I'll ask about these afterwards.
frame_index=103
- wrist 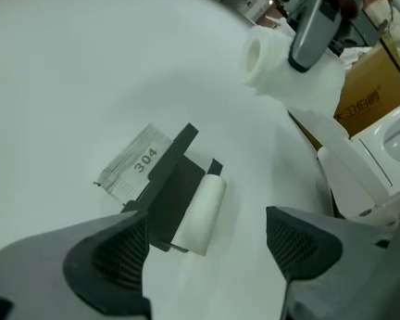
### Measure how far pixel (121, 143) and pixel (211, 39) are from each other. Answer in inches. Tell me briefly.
Best guess: 32.5 inches.

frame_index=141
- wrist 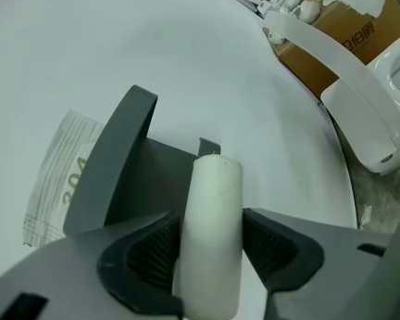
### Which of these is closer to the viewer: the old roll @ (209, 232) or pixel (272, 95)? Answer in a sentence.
The old roll @ (209, 232) is in front.

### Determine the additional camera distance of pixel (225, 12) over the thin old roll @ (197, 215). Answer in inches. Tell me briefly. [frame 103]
Roughly 52.6 inches farther from the camera.

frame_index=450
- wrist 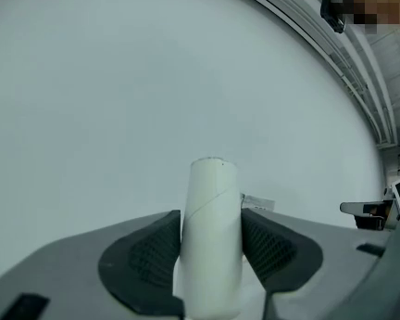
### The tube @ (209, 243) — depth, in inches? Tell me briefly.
4.0 inches, roughly.

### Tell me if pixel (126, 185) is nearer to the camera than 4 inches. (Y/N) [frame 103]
N

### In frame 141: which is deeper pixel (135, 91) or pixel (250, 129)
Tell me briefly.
Farther: pixel (250, 129)

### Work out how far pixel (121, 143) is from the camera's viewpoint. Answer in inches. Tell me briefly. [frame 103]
Approximately 9.0 inches.

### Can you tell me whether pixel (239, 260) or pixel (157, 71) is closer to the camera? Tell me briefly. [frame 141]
Pixel (239, 260).

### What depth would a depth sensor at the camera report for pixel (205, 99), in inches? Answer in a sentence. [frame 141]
I'd estimate 9.5 inches.

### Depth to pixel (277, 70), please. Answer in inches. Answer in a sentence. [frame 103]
I'd estimate 4.3 inches.

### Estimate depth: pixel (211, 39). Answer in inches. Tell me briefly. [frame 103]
Roughly 25.3 inches.

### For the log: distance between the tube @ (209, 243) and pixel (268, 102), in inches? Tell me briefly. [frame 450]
Just about 22.8 inches.

